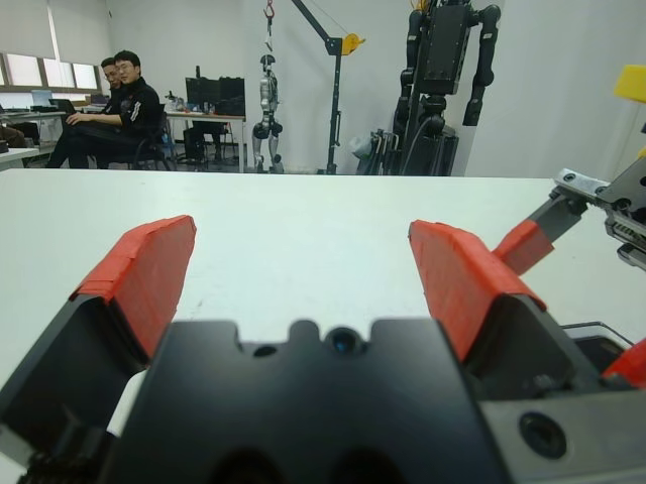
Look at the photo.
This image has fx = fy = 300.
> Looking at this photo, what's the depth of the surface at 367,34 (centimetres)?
230
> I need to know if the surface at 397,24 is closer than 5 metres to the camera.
Yes.
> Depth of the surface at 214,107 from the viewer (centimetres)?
319
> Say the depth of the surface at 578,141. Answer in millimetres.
1653
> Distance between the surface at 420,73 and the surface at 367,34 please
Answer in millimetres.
1150
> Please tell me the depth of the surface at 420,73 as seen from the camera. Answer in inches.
58
